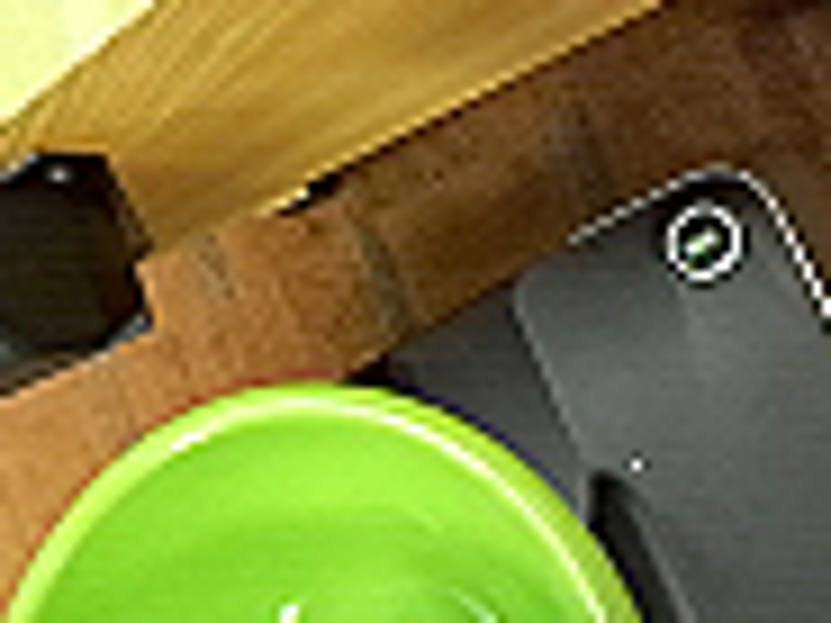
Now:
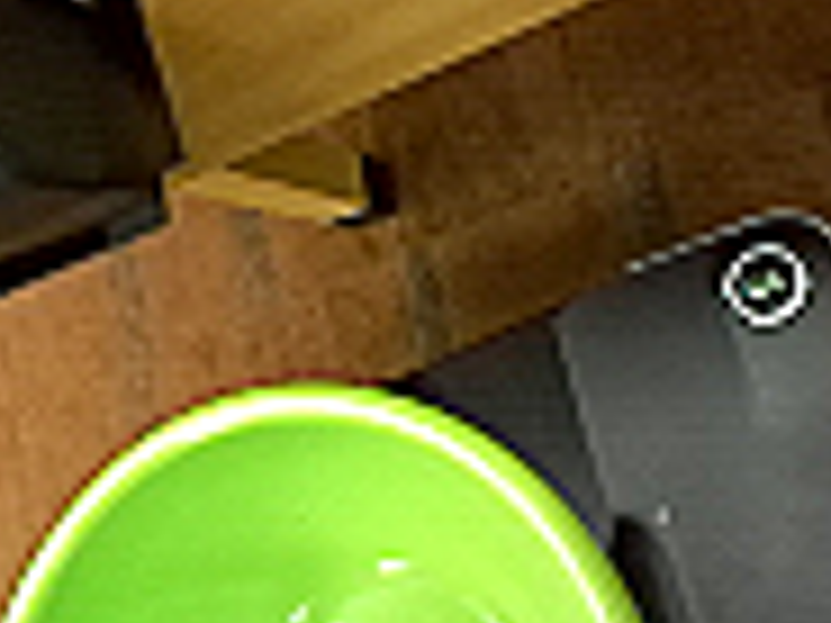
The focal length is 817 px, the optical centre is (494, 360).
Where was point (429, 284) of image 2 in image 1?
[382, 258]
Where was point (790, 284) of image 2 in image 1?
[725, 239]
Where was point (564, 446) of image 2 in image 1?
[536, 413]
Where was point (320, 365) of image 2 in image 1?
[287, 351]
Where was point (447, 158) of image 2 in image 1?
hidden
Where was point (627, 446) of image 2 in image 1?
[595, 407]
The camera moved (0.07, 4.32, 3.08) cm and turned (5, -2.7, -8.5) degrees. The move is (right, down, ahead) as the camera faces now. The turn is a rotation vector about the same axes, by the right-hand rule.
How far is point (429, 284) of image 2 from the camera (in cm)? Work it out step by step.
Match in image 1: (382, 258)
Lens distortion: small
Without the rotation = (382, 258) rotated by (-5, 2.7, 8.5) degrees = (432, 318)
Parallax in y = 318 - 284 = 34 px
Pixels from centre = 318 - 360 = -42 px
Depth = (focal length · move down - pixels from centre · move ahead) / parallax = (817 · 4.32 - (-42) · 3.08) / 34 = (3529.44 - (-129.36)) / 34 = 3658.8 / 34 = 107.6 cm
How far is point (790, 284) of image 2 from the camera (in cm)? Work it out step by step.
Match in image 1: (725, 239)
Lens distortion: small
Without the rotation = (725, 239) rotated by (-5, 2.7, 8.5) degrees = (775, 348)
Parallax in y = 348 - 284 = 64 px
Pixels from centre = 348 - 360 = -12 px
Depth = (focal length · move down - pixels from centre · move ahead) / parallax = (817 · 4.32 - (-12) · 3.08) / 64 = (3529.44 - (-36.96)) / 64 = 3566.4 / 64 = 55.7 cm
